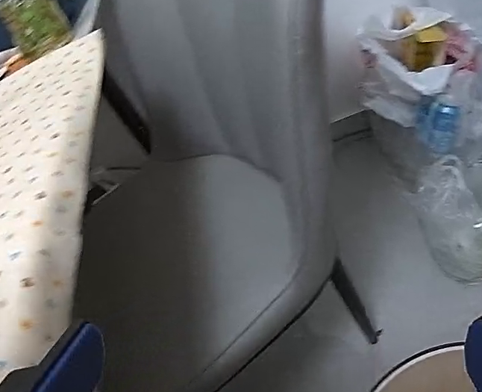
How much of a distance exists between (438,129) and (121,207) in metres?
0.651

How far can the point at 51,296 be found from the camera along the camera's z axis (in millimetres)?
289

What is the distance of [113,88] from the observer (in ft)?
3.335

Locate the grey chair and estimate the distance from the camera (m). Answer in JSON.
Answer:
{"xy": [223, 94], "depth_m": 0.716}

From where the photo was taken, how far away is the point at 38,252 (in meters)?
0.303

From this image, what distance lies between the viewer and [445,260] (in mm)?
921

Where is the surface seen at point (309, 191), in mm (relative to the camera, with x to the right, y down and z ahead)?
(75, -5, 499)

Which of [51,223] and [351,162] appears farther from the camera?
[351,162]

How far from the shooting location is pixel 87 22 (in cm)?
68.4

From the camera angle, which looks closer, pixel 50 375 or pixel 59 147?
pixel 50 375

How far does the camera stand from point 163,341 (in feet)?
1.897

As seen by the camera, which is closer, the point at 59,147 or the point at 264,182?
the point at 59,147

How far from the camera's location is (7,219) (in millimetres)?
333

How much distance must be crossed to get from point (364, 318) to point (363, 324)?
22 mm

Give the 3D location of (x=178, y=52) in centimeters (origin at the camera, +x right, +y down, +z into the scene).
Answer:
(-10.4, -23.2, 71.8)

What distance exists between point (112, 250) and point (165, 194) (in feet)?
0.433

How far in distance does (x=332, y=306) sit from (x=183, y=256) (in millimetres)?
485

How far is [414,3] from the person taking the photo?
3.626 ft
